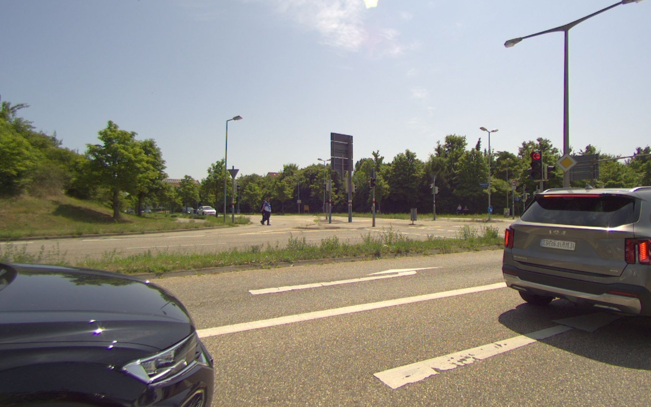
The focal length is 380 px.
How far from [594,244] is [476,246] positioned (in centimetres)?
812

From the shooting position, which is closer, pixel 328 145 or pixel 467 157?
pixel 328 145

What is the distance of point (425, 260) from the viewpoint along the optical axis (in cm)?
956

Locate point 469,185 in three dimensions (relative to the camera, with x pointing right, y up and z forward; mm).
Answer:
(21272, 2628, 56341)

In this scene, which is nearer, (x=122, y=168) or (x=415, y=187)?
(x=122, y=168)

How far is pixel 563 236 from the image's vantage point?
4613 mm

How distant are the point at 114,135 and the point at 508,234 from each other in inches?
1166

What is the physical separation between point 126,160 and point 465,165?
46605 millimetres

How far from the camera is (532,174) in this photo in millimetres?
15476

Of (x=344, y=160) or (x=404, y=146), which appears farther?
(x=404, y=146)

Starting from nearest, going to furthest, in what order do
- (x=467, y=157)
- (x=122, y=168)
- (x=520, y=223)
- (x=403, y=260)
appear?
(x=520, y=223), (x=403, y=260), (x=122, y=168), (x=467, y=157)

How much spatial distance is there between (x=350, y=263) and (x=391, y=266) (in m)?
0.93

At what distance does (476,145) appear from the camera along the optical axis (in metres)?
67.3

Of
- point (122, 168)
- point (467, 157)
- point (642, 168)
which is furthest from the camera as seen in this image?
point (642, 168)

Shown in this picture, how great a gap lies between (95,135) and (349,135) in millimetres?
19436

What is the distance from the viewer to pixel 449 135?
67.1 meters

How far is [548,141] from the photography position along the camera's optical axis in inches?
2562

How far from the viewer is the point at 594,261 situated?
425 centimetres

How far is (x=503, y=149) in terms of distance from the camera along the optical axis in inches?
2465

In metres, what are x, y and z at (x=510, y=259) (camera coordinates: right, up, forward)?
(2.45, -0.71, 5.06)

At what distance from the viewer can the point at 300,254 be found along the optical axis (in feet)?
30.3

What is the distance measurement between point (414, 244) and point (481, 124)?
24.0 metres

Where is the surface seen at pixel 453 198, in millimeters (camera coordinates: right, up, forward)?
(19862, 716, 59424)
